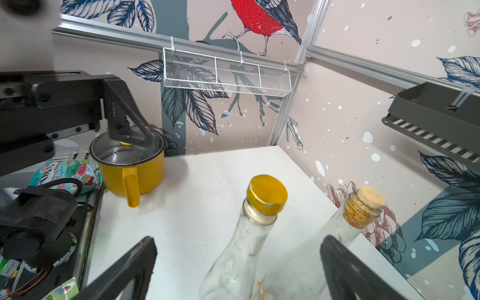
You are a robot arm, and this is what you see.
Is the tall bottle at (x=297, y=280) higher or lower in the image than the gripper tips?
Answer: Lower
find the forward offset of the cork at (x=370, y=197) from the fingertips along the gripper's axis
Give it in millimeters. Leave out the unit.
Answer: 59
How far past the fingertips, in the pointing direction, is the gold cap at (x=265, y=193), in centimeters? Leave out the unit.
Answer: 3.1
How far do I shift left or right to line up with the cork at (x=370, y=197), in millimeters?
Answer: right by 121
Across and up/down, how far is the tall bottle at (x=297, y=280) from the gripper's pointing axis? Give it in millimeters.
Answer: right by 77 / down by 159
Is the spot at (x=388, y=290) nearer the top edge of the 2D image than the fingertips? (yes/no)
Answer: No
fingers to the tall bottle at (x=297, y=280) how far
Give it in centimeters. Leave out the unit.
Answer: 18.8
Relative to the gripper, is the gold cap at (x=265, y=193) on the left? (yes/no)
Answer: No
